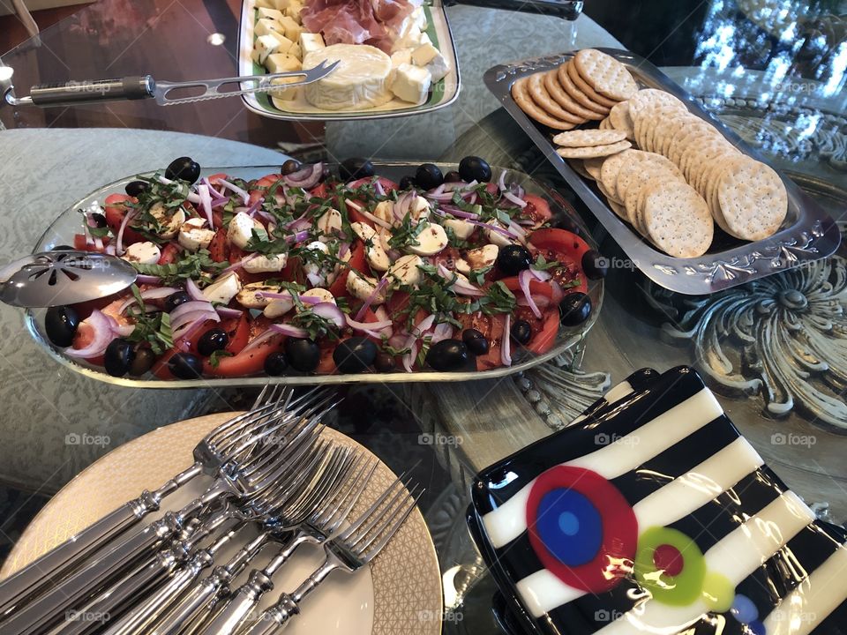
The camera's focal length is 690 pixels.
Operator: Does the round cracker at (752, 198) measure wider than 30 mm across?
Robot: Yep.
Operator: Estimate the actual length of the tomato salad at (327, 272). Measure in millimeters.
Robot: 384 mm.
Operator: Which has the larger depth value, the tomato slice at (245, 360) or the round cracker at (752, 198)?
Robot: The round cracker.
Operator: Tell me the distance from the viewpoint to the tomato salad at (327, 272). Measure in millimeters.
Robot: 475 mm.
